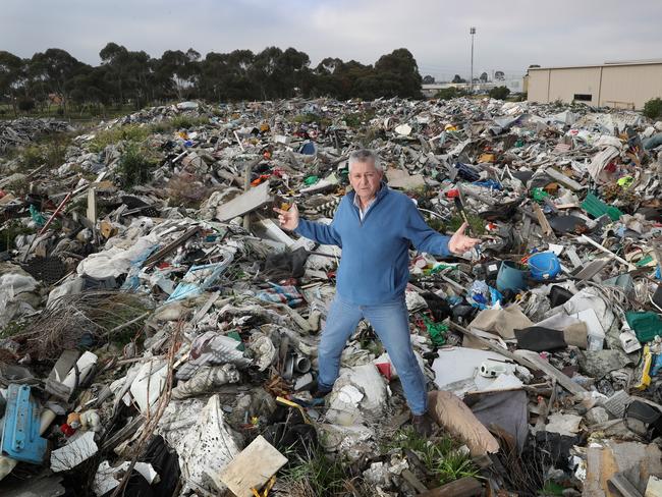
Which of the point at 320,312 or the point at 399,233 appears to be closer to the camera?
the point at 399,233

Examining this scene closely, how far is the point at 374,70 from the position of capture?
4834cm

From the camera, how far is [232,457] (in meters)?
2.79

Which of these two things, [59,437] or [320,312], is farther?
[320,312]

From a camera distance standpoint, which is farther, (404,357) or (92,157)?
(92,157)

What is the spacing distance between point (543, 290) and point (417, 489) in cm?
371

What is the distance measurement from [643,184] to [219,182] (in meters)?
9.10

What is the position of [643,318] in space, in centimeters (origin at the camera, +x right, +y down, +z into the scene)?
(309, 69, 449)

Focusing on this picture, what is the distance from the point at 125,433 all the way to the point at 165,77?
4544 centimetres

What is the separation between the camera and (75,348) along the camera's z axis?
170 inches

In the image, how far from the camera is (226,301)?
466cm

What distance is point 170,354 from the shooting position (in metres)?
3.53

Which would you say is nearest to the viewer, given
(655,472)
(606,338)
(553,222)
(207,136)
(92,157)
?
(655,472)

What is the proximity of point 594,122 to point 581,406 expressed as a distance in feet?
47.1

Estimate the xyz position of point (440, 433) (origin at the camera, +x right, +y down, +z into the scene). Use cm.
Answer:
(73, 123, 302)

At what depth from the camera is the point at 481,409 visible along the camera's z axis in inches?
134

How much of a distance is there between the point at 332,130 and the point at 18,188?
410 inches

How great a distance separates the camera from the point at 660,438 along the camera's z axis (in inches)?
122

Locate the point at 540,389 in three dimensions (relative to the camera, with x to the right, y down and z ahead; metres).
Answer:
(1.72, 1.16, 3.73)

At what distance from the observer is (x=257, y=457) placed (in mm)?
2727

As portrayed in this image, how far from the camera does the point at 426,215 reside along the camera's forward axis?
8.66m

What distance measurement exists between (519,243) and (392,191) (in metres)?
5.18

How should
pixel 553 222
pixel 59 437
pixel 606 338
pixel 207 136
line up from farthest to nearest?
pixel 207 136 > pixel 553 222 > pixel 606 338 > pixel 59 437
